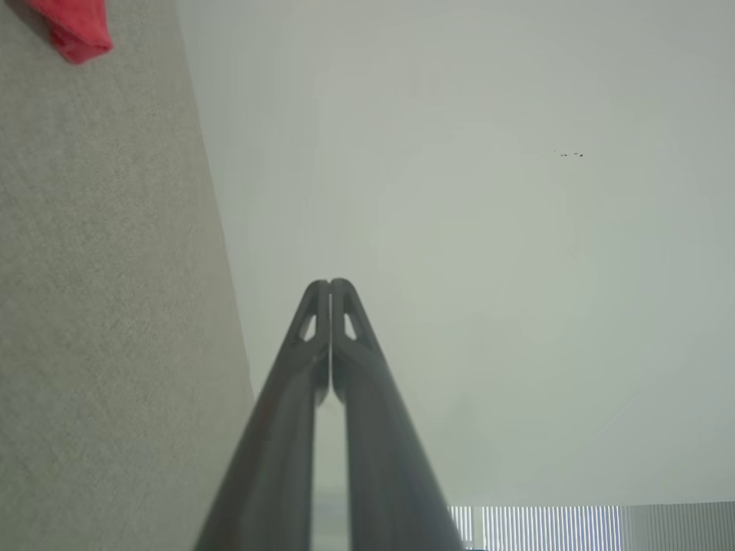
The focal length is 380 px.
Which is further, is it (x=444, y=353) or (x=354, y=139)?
(x=444, y=353)

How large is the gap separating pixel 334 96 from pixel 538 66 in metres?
0.281

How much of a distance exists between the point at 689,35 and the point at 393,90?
1.324ft

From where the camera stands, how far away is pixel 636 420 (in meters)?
0.837

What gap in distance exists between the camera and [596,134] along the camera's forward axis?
1.855ft

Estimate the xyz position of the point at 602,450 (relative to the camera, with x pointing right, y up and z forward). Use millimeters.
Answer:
(533, -398, 877)

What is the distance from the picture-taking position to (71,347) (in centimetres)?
16.5

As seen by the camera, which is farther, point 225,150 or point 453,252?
point 453,252

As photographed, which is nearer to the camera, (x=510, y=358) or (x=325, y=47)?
(x=325, y=47)

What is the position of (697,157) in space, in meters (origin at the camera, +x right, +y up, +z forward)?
(0.507, 0.182, 0.581)

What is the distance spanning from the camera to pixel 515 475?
909mm

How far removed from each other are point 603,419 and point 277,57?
94.0cm

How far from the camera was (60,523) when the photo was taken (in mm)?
161

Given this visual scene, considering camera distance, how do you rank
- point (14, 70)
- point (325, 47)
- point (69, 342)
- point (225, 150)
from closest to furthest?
1. point (14, 70)
2. point (69, 342)
3. point (325, 47)
4. point (225, 150)

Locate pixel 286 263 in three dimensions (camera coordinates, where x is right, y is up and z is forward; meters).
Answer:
(-0.150, 0.022, 0.679)

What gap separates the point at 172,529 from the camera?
264 mm

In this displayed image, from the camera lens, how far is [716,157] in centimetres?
57.9

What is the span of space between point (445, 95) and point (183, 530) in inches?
22.55

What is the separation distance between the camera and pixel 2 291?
12.8 cm

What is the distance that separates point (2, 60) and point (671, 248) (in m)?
0.840

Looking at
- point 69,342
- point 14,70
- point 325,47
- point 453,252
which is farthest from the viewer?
point 453,252

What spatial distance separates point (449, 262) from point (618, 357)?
1.293 feet

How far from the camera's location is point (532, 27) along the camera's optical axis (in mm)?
480
